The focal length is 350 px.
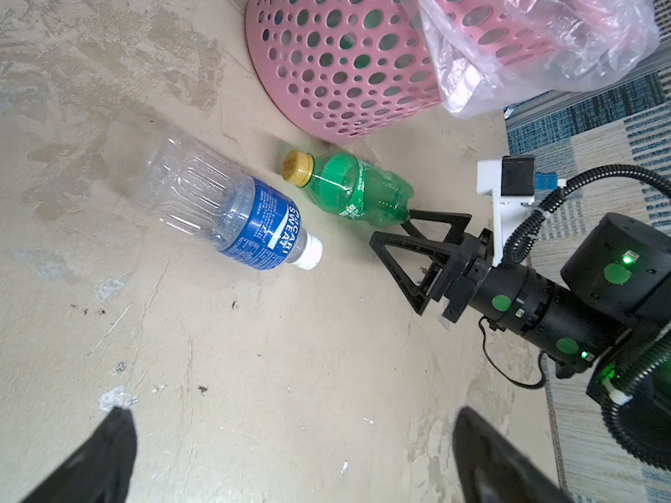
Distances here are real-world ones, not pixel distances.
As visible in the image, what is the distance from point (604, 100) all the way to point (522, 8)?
2.355ft

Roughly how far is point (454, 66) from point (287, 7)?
150mm

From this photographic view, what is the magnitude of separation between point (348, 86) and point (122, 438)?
28.7 cm

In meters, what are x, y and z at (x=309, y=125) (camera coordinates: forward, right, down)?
(0.363, -0.030, -0.126)

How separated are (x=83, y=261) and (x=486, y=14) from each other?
0.291m

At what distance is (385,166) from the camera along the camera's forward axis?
48.1 centimetres

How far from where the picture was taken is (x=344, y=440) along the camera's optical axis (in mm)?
359

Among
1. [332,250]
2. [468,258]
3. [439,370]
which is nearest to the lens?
[468,258]

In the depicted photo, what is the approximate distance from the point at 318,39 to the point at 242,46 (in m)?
0.109

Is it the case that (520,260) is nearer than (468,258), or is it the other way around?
(468,258)

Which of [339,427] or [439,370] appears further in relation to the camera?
[439,370]

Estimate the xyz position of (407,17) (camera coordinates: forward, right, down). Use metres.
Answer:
(0.236, 0.047, -0.149)

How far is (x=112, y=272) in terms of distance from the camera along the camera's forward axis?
0.771 ft

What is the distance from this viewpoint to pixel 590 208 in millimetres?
744

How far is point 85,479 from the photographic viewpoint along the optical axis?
0.069m

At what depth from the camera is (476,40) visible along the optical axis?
0.722ft

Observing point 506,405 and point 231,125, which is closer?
point 231,125

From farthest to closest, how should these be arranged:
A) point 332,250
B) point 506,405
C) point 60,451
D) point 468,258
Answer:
point 506,405 > point 332,250 > point 468,258 > point 60,451

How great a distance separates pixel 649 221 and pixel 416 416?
557mm

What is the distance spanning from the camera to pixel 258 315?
0.312m

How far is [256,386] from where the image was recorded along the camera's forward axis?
30.1 centimetres

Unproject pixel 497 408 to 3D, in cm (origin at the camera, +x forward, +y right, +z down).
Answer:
(57.5, 23.5, 21.6)

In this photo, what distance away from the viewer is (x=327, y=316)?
36.8 cm
